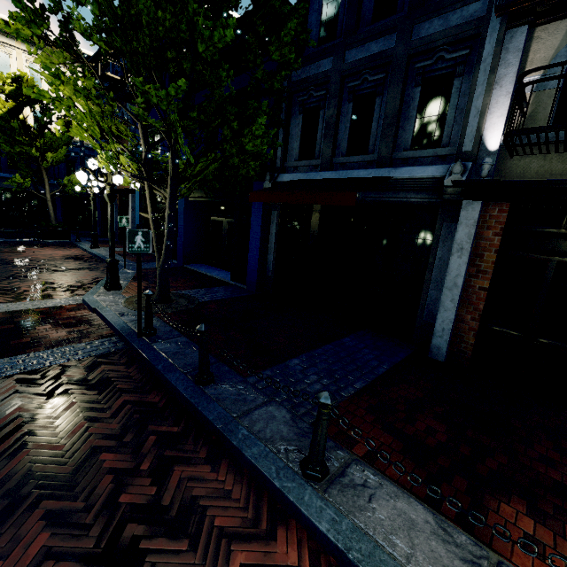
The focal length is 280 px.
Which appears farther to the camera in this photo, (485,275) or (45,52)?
(45,52)

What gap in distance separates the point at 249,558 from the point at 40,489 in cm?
193

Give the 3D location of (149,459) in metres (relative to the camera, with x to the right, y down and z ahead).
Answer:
(-1.37, 1.80, 2.89)

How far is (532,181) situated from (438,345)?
10.5 ft

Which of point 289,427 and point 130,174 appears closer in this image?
point 289,427

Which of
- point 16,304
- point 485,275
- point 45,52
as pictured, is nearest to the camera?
point 485,275

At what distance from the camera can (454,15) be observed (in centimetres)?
529

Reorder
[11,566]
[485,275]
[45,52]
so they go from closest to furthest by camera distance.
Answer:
[11,566] < [485,275] < [45,52]

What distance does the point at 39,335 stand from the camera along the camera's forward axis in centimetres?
524

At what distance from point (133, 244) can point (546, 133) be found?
637 cm

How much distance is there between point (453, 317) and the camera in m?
5.44

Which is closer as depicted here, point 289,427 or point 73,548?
point 73,548

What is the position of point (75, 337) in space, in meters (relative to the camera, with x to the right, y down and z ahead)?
(-3.87, 1.01, 5.28)

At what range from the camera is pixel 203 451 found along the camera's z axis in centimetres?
306

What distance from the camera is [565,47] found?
446 cm

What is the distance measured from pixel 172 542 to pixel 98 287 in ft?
25.0

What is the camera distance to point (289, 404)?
377cm

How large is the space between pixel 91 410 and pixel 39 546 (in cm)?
157

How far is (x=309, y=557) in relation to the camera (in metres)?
2.19

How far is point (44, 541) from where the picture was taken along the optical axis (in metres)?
2.11

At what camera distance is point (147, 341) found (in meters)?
5.14

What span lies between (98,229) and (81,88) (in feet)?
63.7

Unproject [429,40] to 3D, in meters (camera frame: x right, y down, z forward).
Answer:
(2.86, -4.76, 5.55)
